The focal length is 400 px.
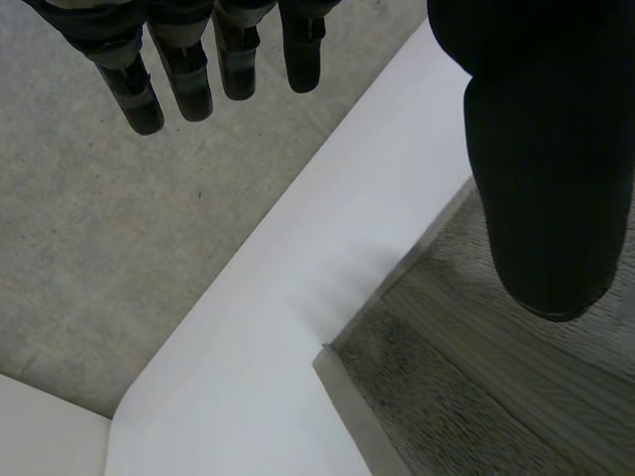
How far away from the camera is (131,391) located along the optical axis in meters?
0.597

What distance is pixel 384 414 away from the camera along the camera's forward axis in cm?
22.8

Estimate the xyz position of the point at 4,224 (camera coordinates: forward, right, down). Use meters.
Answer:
(0.506, -0.406, -0.018)

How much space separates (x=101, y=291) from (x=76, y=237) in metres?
0.086

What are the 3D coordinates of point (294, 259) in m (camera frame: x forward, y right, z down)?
(0.460, -0.026, 0.025)

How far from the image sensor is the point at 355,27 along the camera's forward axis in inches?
24.85

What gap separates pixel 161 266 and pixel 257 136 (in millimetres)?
247

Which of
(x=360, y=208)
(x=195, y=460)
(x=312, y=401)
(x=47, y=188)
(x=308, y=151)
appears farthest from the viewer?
(x=308, y=151)

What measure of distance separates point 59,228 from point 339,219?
385 millimetres

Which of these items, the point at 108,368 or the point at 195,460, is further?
the point at 108,368

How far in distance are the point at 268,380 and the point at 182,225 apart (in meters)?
0.326

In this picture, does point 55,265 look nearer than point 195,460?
No

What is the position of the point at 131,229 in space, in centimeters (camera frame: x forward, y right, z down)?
(56.7, -26.9, -1.2)

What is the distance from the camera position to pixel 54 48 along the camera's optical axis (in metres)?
0.488

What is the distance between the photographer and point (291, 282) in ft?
1.407

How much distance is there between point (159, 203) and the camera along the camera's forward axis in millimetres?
575

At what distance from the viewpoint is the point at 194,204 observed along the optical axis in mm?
594

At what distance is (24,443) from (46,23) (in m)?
0.507

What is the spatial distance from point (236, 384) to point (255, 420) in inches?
2.50

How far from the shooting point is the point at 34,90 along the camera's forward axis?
1.604 feet

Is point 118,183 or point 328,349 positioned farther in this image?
point 118,183

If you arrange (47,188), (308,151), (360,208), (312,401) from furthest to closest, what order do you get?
(308,151) → (47,188) → (360,208) → (312,401)

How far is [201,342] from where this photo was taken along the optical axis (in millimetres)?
512
